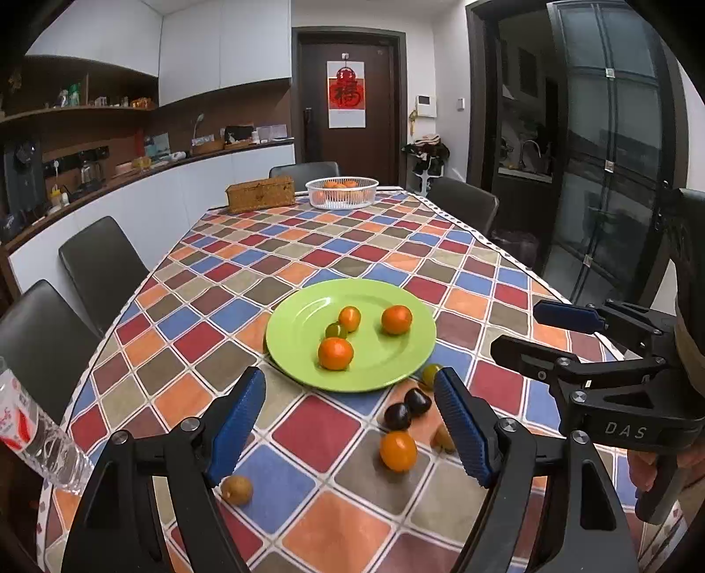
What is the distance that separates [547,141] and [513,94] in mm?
875

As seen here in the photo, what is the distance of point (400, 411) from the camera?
0.777ft

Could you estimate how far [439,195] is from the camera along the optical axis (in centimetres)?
89.4

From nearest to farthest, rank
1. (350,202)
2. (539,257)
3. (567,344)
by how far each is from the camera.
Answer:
(567,344), (350,202), (539,257)

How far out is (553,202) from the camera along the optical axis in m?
1.110

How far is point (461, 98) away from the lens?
1514 millimetres

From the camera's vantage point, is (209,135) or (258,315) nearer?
(258,315)

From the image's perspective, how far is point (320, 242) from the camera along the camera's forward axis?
0.629 metres

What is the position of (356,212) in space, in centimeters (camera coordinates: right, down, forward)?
(2.1, -28.0, 83.6)

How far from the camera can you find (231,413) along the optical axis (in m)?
0.084

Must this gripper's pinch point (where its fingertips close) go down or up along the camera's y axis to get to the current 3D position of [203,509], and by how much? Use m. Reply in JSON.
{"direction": "down", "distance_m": 0.017}

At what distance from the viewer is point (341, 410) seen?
26.4 cm

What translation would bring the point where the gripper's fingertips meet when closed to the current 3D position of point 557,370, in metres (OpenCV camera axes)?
(0.094, -0.003, -0.037)

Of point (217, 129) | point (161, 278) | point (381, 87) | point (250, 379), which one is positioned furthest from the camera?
point (381, 87)

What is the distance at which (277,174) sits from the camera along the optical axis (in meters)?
1.212

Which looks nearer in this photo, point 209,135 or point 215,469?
point 215,469

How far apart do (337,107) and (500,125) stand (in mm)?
1374

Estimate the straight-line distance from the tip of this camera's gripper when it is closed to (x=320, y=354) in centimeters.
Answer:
16.5

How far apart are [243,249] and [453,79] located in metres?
2.159

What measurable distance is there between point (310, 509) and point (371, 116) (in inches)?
103.20

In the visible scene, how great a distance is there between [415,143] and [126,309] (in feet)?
7.470

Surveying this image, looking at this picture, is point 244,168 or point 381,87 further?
point 381,87

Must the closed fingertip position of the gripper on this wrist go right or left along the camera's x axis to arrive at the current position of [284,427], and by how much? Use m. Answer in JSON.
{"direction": "left", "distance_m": 0.065}

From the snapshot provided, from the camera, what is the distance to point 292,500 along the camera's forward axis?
0.597ft

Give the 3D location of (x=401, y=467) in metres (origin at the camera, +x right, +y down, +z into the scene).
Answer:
(0.043, 0.140, 0.192)

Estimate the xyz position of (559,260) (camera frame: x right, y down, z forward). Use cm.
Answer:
(117.9, -22.3, 118.0)

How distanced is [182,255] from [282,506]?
0.663m
